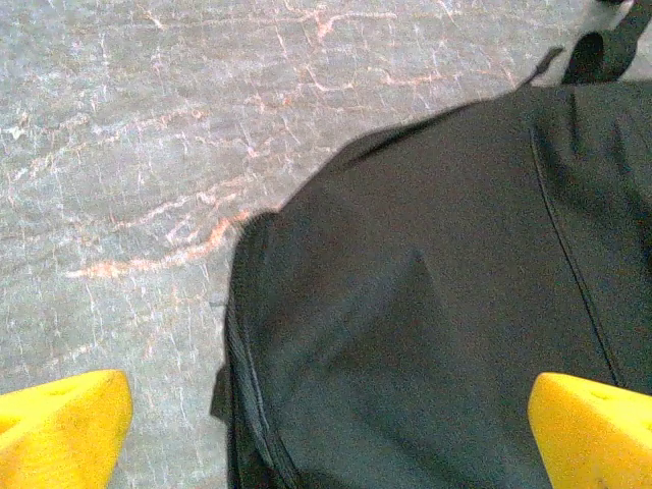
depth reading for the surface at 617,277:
18.1 cm.
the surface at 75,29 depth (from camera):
31.3 cm.
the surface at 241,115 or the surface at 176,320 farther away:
The surface at 241,115.
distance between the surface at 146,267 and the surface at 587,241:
25.4 cm.
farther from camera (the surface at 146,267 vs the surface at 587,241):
The surface at 146,267.
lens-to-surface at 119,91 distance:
30.0 cm.
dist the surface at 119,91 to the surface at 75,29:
7.0 cm.
